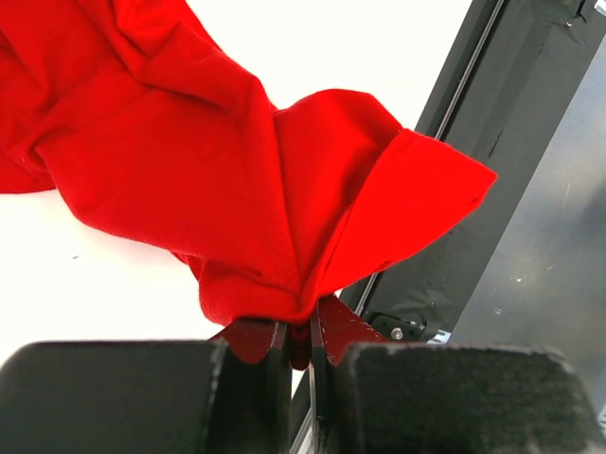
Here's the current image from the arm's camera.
Q: Which sits further from the lens, point (435, 198) or point (96, 95)? Answer in a sentence.
A: That's point (96, 95).
Q: closer one? point (472, 133) / point (1, 187)
Tell me briefly.
A: Closer: point (1, 187)
Q: Estimate how far from the lens point (477, 241) is. Use inches. Tell me briefly.
A: Estimated at 17.7 in.
Q: distance camera point (472, 154)
Use inches. Answer in a sentence.
A: It's about 16.6 in away.
